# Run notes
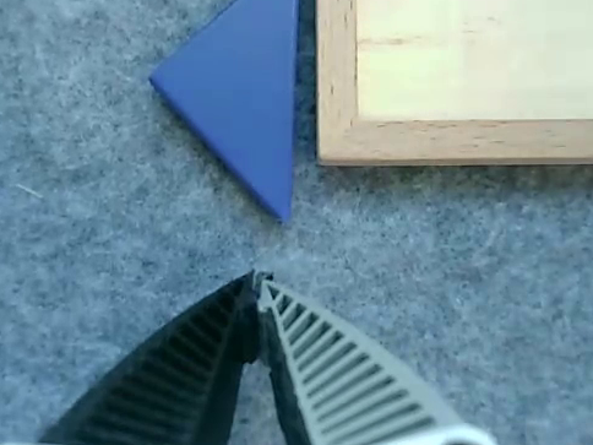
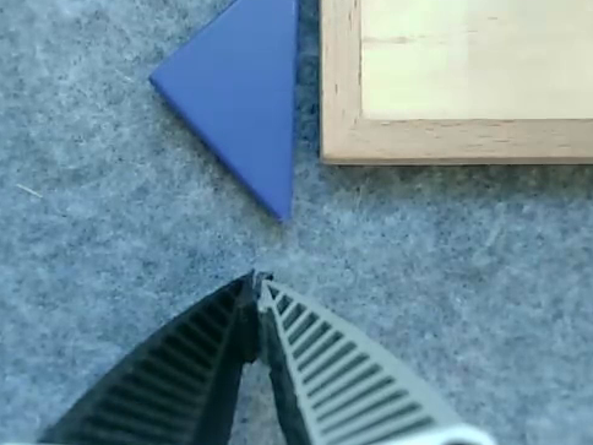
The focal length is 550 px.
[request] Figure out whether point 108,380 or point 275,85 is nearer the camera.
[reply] Point 108,380
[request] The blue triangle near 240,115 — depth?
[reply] Approx. 4.9 inches
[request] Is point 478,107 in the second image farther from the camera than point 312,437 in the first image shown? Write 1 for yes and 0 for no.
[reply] 1
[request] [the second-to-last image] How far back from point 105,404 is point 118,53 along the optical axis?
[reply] Approx. 1.9 inches
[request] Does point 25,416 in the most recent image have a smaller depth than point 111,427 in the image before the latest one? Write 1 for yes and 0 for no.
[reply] 0
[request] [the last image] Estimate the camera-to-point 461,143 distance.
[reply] Approx. 5.0 inches
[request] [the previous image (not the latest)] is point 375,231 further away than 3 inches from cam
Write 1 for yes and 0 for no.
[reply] 1
